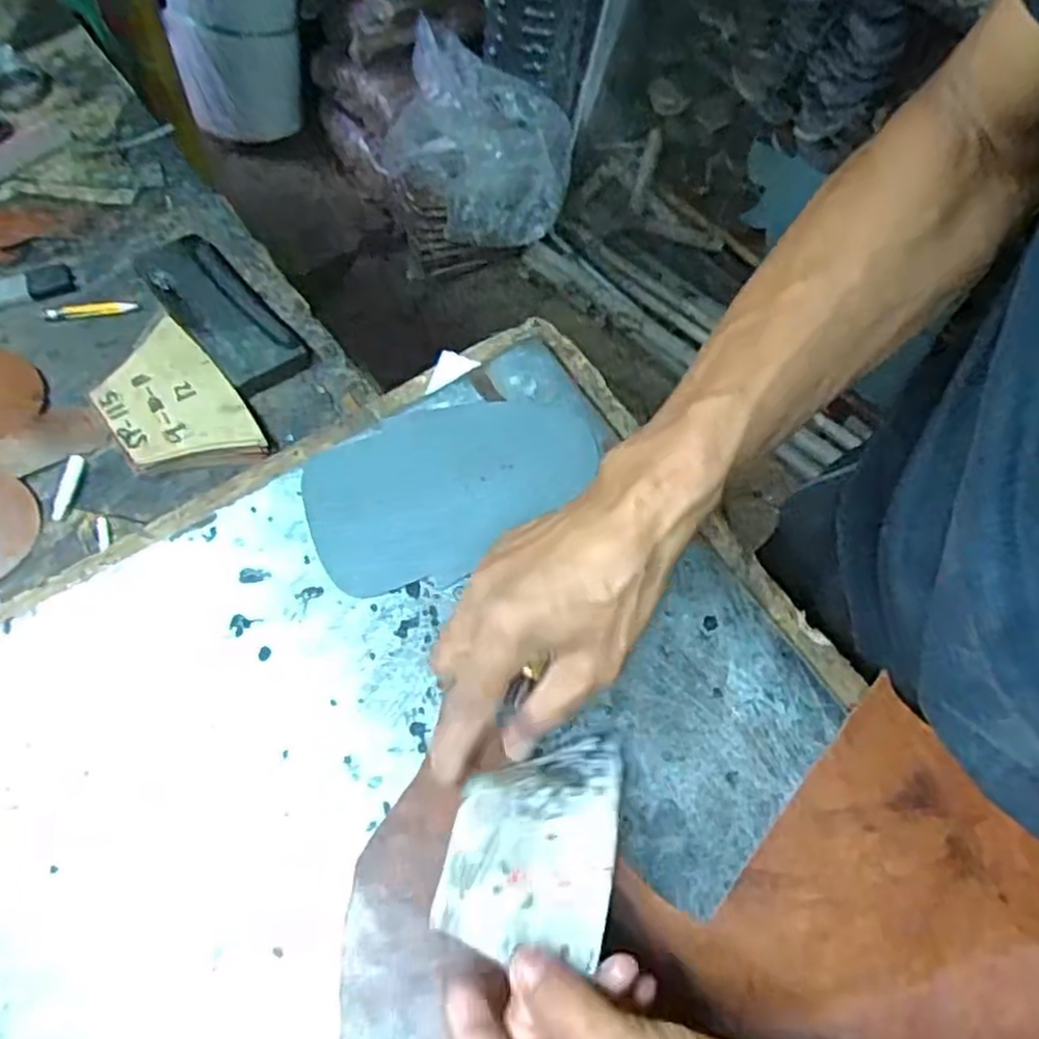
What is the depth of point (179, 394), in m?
0.48
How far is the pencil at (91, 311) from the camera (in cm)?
53.4
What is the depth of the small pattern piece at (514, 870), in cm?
34.2
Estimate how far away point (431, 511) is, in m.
0.43
